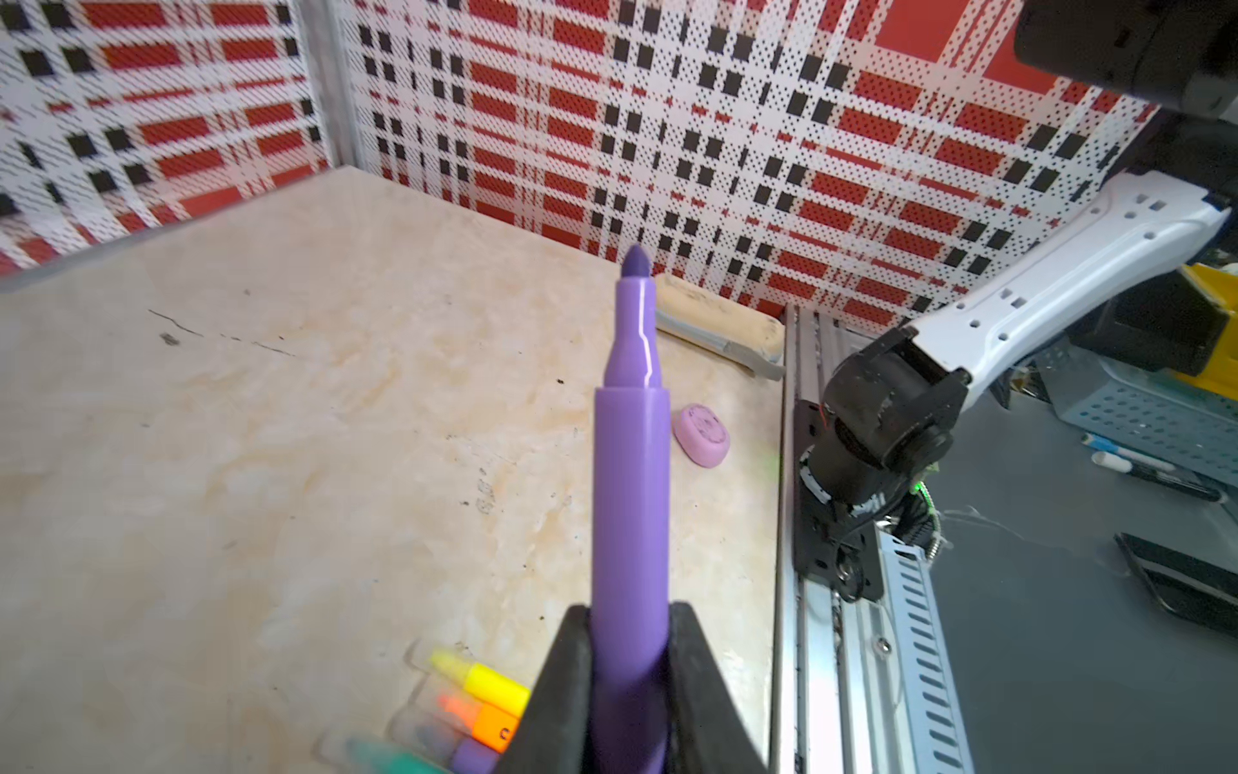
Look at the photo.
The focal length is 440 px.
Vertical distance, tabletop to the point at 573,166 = 8.1 cm
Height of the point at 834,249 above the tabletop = 8.6 cm
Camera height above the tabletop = 30.7 cm
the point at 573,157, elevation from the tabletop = 9.3 cm
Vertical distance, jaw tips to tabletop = 20.7 cm
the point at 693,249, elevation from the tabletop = 2.5 cm
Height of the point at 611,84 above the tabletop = 18.8 cm
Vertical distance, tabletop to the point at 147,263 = 0.0 cm
